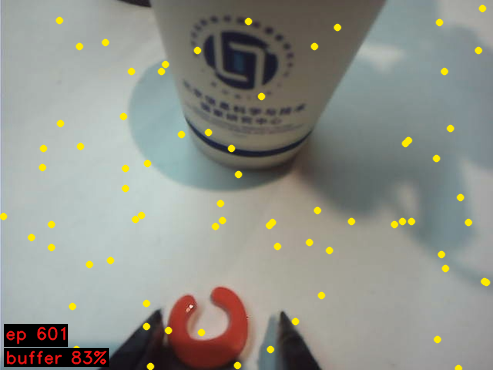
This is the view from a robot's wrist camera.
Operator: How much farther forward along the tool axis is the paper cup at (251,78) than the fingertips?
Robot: 2.4 centimeters
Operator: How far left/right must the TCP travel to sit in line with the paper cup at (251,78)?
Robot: right: 0.9 centimeters
